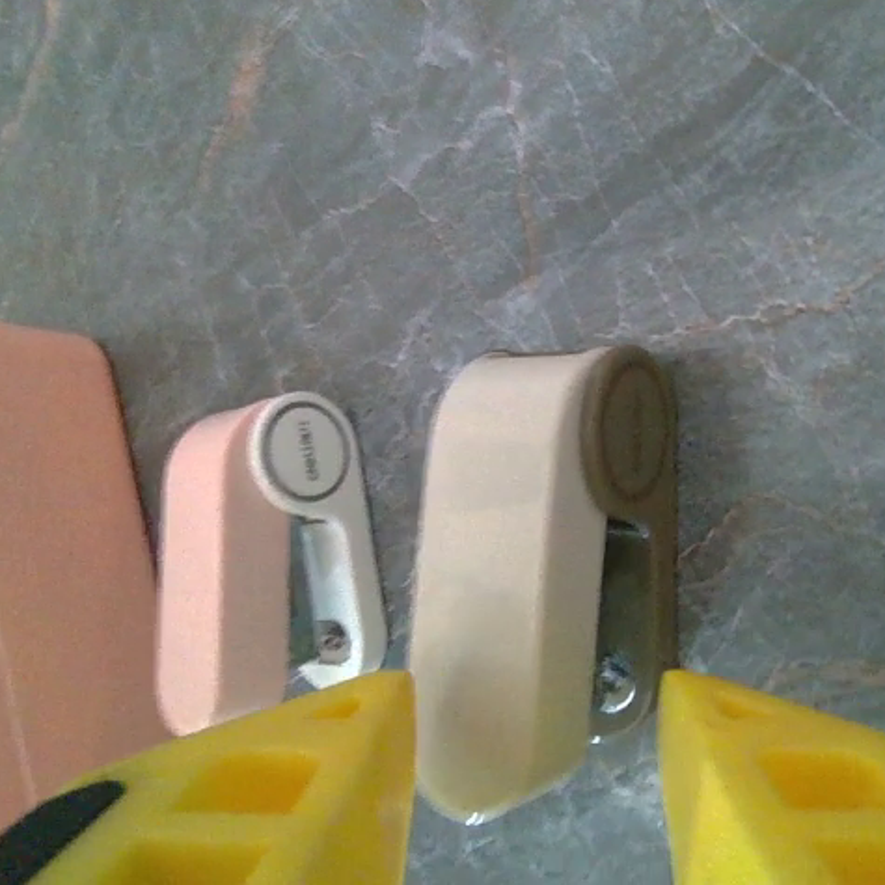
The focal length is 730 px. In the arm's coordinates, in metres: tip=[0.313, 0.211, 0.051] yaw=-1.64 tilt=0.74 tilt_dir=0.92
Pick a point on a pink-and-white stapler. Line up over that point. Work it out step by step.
Pink-and-white stapler: pixel (220, 550)
Where the gripper would land: (539, 705)
Gap right in the image ≈ -0.072 m
Gap up in the image ≈ 0.011 m
Image right, in the arm's axes = (cos(yaw), sin(yaw)) = (cos(-1.64), sin(-1.64)) = (-0.069, -0.998)
Image up, in the arm's axes = (-sin(yaw), cos(yaw)) = (0.998, -0.069)
Move = gap right * image right + gap up * image up = -0.072 * (-0.069, -0.998) + 0.011 * (0.998, -0.069) = (0.016, 0.071) m
Goal = tip + move = (0.313, 0.211) + (0.016, 0.071) = (0.329, 0.282) m
Distance to move = sqrt(0.016^2 + 0.071^2) = 0.073 m
Lined up already (within 0.02 m)? 0.073 >= 0.02, so no
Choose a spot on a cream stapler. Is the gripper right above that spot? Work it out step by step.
Cream stapler: pixel (500, 589)
Where the gripper would land: (539, 705)
Gap right in the image ≈ -0.006 m
Gap up in the image ≈ 0.015 m
Image right, in the arm's axes = (cos(yaw), sin(yaw)) = (cos(-1.64), sin(-1.64)) = (-0.069, -0.998)
Image up, in the arm's axes = (-sin(yaw), cos(yaw)) = (0.998, -0.069)
Move = gap right * image right + gap up * image up = -0.006 * (-0.069, -0.998) + 0.015 * (0.998, -0.069) = (0.015, 0.005) m
Goal = tip + move = (0.313, 0.211) + (0.015, 0.005) = (0.328, 0.216) m
Distance to move = sqrt(0.015^2 + 0.005^2) = 0.016 m
Lined up (within 0.02 m)? 0.016 < 0.02, so yes
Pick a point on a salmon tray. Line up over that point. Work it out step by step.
Salmon tray: pixel (8, 550)
Where the gripper would land: (539, 705)
Gap right in the image ≈ -0.163 m
Gap up in the image ≈ -0.001 m
Image right, in the arm's axes = (cos(yaw), sin(yaw)) = (cos(-1.64), sin(-1.64)) = (-0.069, -0.998)
Image up, in the arm's axes = (-sin(yaw), cos(yaw)) = (0.998, -0.069)
Move = gap right * image right + gap up * image up = -0.163 * (-0.069, -0.998) + (-0.001) * (0.998, -0.069) = (0.010, 0.163) m
Goal = tip + move = (0.313, 0.211) + (0.010, 0.163) = (0.323, 0.374) m
Distance to move = sqrt(0.010^2 + 0.163^2) = 0.163 m
Lined up already (within 0.02 m)? 0.163 >= 0.02, so no
